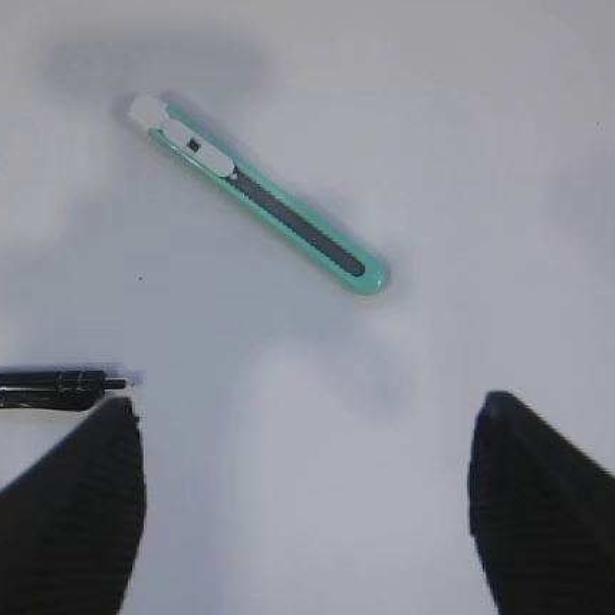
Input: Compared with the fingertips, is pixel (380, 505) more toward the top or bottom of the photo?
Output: bottom
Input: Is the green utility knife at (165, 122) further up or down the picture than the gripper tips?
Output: up
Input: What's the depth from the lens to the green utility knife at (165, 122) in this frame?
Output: 291 millimeters
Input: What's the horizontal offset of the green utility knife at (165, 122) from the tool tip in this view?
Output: 53 millimeters left
